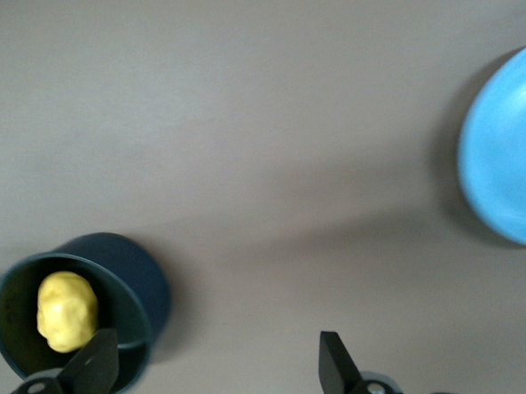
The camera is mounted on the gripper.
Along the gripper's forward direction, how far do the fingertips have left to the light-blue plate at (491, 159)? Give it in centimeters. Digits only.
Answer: 17.5
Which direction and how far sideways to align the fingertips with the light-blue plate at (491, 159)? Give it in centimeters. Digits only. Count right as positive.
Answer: 25.2
